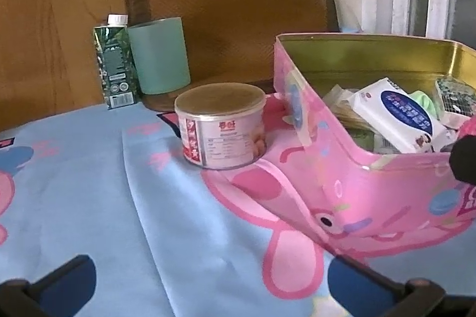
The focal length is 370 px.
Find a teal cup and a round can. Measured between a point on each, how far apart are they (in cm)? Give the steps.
Teal cup: at (158, 57), depth ≈ 46.9 cm
Round can: at (220, 131), depth ≈ 30.2 cm
Offset in the image plane ≈ 14.2 cm
Depth offset = 46.9 - 30.2 = 16.7 cm
Total distance = sqrt(offset in the image plane^2 + depth offset^2) = sqrt(14.2^2 + 16.7^2) = 21.9 cm
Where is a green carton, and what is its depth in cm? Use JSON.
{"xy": [116, 64], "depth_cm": 46.3}
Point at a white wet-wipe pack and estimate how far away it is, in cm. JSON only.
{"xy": [397, 114], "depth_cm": 30.3}
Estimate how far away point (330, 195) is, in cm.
26.4
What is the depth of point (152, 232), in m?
0.259
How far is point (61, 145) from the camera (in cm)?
39.2
